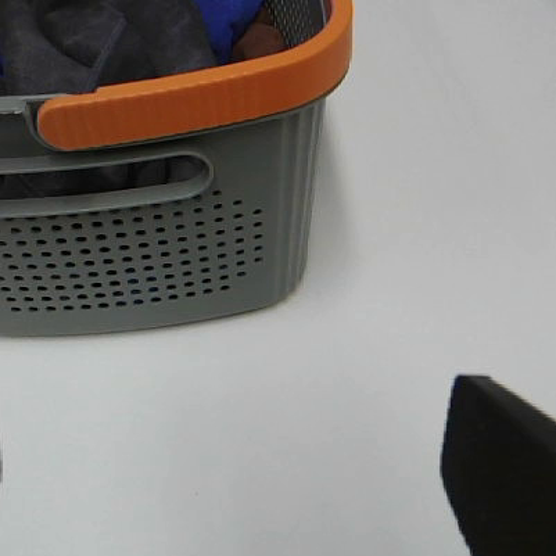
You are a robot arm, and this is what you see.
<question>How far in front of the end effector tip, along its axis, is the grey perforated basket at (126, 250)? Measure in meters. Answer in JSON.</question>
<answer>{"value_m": 0.241}</answer>
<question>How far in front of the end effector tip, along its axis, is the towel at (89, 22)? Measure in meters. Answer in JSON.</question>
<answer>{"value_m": 0.416}</answer>
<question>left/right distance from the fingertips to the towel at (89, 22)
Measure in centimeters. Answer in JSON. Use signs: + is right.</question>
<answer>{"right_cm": -8.7}</answer>
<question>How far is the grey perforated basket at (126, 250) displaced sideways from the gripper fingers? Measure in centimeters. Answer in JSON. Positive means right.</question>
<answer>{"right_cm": -4.6}</answer>
